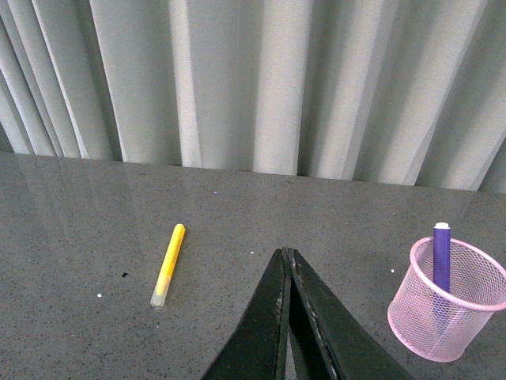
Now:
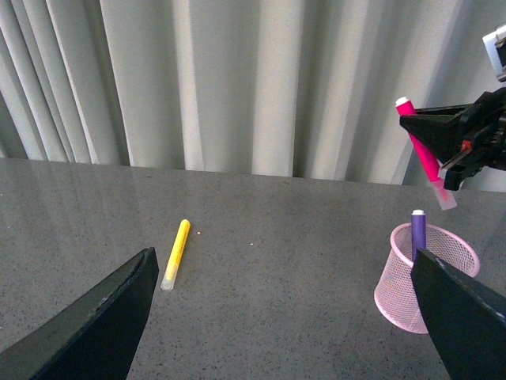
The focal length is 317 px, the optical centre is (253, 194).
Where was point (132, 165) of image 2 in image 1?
[125, 160]
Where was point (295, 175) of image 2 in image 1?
[299, 173]
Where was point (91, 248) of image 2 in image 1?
[75, 255]
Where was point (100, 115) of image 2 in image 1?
[90, 107]
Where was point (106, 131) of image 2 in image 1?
[96, 124]
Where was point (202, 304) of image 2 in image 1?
[196, 323]
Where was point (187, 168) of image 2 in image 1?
[184, 164]
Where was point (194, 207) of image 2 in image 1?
[190, 209]
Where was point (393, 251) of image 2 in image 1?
[412, 268]
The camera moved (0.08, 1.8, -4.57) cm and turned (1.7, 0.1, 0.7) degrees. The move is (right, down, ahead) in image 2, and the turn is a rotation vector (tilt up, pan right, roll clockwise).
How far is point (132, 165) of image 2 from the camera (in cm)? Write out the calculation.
Same point in image 1: (125, 160)
Lens distortion: small
With the camera's turn undone = (125, 160) rotated by (-1.7, -0.1, -0.7) degrees = (124, 171)
Parallax in x = 124 − 132 = -8 px, too small to triangulate
Depth by eye ≈ 68.3 cm
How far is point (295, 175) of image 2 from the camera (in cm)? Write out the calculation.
Same point in image 1: (299, 173)
Lens distortion: small
With the camera's turn undone = (299, 173) rotated by (-1.7, -0.1, -0.7) degrees = (298, 182)
Parallax in y = 182 − 175 = 7 px, too small to triangulate
Depth by eye ≈ 70.8 cm
